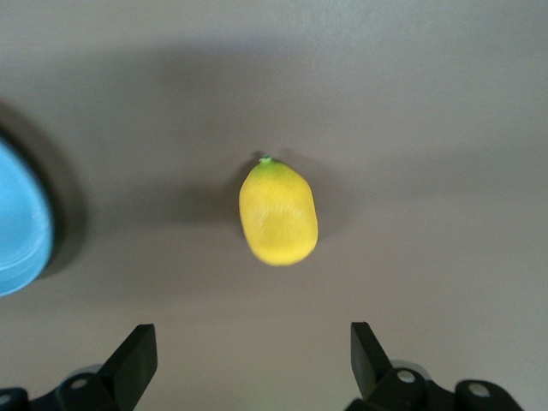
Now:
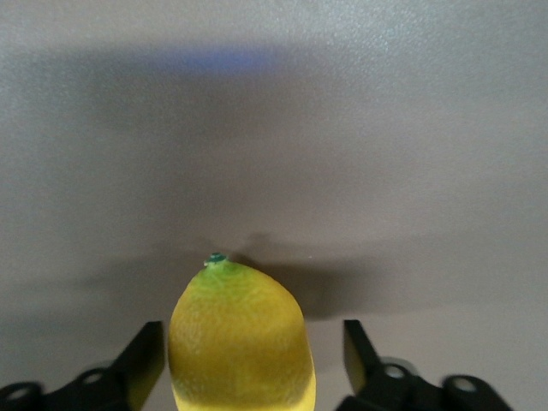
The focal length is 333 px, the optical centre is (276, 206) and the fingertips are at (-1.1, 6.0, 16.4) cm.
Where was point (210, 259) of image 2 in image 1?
[262, 157]
